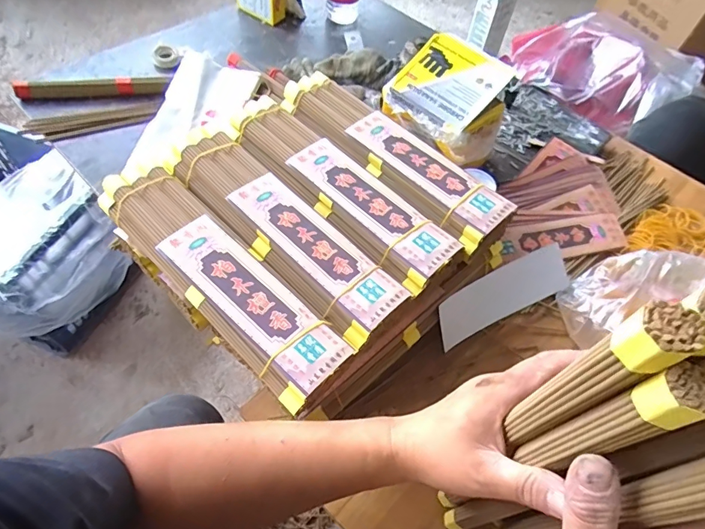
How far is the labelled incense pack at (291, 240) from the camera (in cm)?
47.1
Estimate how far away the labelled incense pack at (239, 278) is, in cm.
43.1
